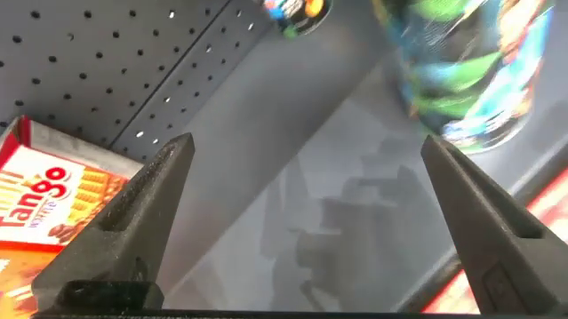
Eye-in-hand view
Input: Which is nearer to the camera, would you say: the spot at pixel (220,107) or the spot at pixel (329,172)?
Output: spot at pixel (329,172)
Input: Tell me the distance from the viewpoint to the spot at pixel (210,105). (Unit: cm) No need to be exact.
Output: 35
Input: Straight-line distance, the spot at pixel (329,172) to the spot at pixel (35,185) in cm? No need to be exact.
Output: 25
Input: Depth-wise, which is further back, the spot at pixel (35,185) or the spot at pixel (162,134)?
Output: spot at pixel (162,134)
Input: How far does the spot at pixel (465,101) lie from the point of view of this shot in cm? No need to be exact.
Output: 15
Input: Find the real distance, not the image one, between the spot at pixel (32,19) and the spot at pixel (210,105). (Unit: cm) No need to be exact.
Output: 17
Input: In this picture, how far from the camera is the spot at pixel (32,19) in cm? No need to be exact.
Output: 23
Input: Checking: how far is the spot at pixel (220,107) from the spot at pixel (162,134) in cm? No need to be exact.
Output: 8
